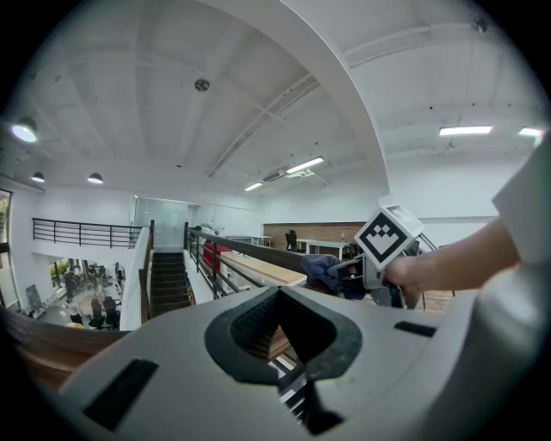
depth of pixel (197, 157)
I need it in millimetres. About 4288 mm.
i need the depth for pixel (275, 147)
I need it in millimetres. About 3723 mm.
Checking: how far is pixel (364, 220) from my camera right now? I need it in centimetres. About 391.4 cm.
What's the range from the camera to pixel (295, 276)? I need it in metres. About 1.204 m.
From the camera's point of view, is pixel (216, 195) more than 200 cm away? Yes.
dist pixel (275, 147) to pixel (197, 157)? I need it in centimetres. About 309.8 cm.
